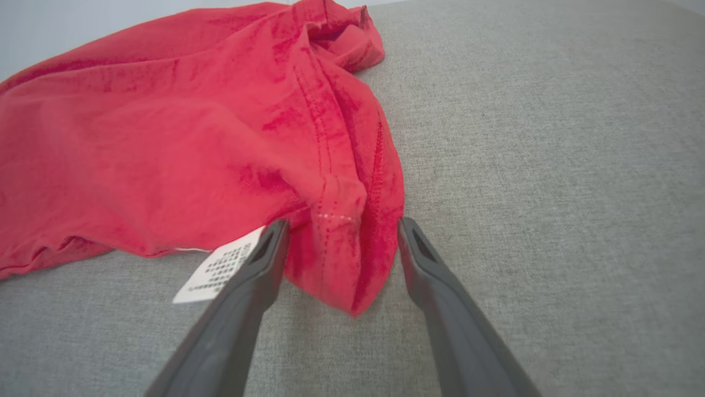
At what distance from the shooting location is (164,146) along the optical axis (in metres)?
0.168

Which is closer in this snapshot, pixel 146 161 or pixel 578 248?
pixel 578 248

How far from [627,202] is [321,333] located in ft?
0.480

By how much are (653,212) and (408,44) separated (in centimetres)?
19.9

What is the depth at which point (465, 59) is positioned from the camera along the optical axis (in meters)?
0.195

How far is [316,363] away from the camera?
0.106 meters

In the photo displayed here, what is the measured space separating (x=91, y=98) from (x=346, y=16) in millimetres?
215

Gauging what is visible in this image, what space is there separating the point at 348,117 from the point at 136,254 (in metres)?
0.140

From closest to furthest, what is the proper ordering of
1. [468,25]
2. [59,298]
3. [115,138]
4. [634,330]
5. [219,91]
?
[634,330], [59,298], [115,138], [219,91], [468,25]

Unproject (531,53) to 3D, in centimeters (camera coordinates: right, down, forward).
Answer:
(12.7, -11.9, 18.8)

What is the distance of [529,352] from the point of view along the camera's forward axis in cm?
9.6

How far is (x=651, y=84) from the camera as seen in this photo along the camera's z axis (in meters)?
0.155

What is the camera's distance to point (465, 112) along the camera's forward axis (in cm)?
16.2

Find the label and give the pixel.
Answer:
[217,269]

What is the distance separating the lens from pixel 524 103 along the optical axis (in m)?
0.159

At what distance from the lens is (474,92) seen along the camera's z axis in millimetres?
171

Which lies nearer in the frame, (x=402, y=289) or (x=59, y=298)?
(x=402, y=289)

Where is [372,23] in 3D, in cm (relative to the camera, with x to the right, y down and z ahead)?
(1.6, -18.1, 24.5)
